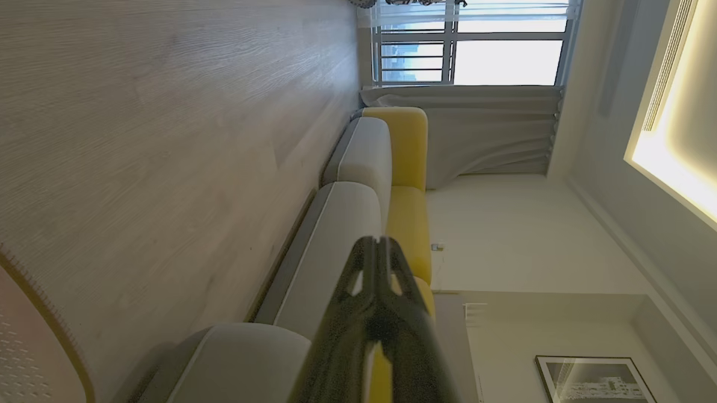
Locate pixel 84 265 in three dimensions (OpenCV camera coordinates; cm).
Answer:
(-42.3, 9.9, 58.1)

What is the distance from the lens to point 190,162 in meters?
0.86

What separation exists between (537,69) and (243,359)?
384.7cm

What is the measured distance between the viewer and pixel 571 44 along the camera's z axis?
3238 mm

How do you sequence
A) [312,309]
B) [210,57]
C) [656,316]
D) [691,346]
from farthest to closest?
[656,316], [691,346], [312,309], [210,57]

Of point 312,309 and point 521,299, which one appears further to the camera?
point 521,299

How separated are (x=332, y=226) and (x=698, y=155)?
2794mm

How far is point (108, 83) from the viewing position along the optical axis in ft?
2.06

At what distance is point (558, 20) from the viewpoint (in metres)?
3.26

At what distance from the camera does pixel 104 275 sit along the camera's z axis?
620 millimetres

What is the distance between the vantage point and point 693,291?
2.24m

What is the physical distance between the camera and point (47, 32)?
0.52 meters

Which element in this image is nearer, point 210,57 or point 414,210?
point 210,57

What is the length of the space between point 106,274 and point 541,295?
247.7cm

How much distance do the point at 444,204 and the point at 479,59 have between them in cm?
149.7

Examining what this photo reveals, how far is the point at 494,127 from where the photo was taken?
11.848 ft

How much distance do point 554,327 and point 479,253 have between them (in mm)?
729

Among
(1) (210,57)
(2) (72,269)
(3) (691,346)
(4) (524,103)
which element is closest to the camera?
(2) (72,269)

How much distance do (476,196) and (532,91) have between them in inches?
46.99

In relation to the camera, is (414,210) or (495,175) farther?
(495,175)

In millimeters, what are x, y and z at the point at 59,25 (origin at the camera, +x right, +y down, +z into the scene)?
(-428, -253, 535)

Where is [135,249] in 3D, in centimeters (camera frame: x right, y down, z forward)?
(-40.9, 8.8, 69.2)

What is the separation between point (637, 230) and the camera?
2789mm
